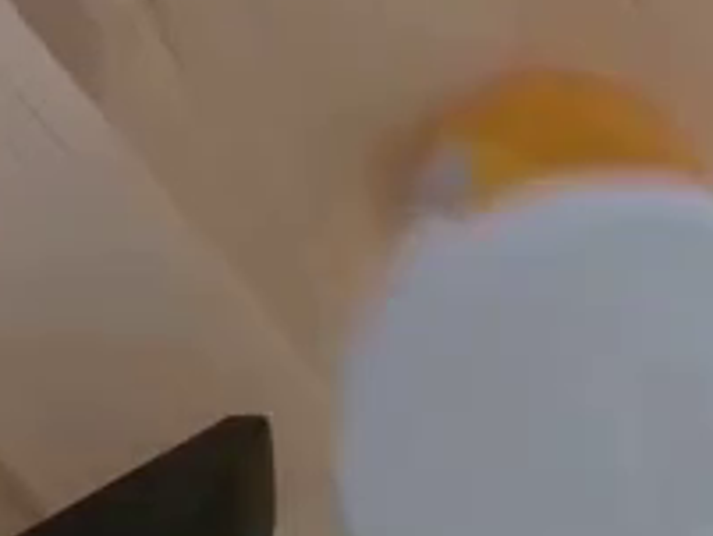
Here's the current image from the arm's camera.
Of the surface at <186, 268> and the surface at <626, 466>, the one sitting further away is the surface at <186, 268>.
The camera is separated from the surface at <711, 452> by 8.8 centimeters.
Of the pair the surface at <494, 118> and the surface at <526, 353>, the one farther out is the surface at <494, 118>.
The surface at <271, 147> appears at a camera distance of 15.2 centimeters.
In camera coordinates, the surface at <193, 221> has a depth of 15.6 centimeters.
Straight-line distance, the surface at <711, 452> to the surface at <526, 353>: 1.7 centimeters.
